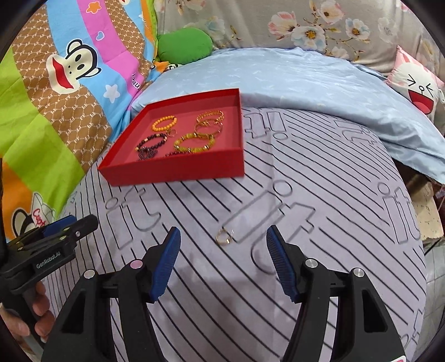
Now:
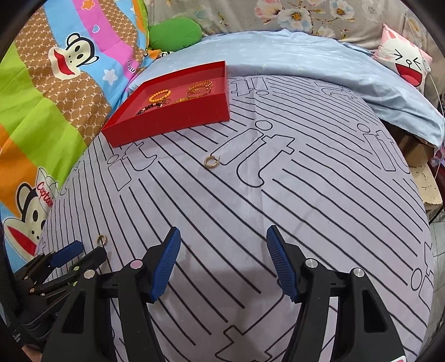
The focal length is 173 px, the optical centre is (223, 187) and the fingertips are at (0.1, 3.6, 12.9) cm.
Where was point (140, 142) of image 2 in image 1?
[142, 188]
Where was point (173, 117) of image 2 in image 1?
[180, 167]
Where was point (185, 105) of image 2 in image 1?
[194, 157]
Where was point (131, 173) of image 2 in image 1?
[132, 230]
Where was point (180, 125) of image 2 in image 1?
[187, 176]
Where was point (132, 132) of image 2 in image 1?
[132, 176]
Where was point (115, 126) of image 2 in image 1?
[113, 167]
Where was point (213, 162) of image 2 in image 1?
[225, 238]
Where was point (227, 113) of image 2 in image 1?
[242, 170]
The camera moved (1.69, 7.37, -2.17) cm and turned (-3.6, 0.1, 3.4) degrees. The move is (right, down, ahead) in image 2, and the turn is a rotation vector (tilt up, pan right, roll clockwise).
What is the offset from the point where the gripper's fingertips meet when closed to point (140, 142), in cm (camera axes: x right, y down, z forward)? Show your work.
In image 1: (142, 188)
Lens distortion: too large to triangulate
Depth ≈ 27.6 cm
Right of the camera ≈ -14.7 cm
Down from the camera ≈ -8.0 cm
Offset = (right, down, depth) - fingertips = (-14.7, -8.0, 27.6) - (0.1, 3.6, 12.9) = (-14.8, -11.6, 14.7) cm
Between the fingers? no
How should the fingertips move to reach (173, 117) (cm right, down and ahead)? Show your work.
In image 1: (180, 167)
Lens distortion: too large to triangulate
Depth ≈ 24.6 cm
Right of the camera ≈ -7.7 cm
Down from the camera ≈ -11.0 cm
Offset = (right, down, depth) - fingertips = (-7.7, -11.0, 24.6) - (0.1, 3.6, 12.9) = (-7.8, -14.6, 11.7) cm
Between the fingers? no
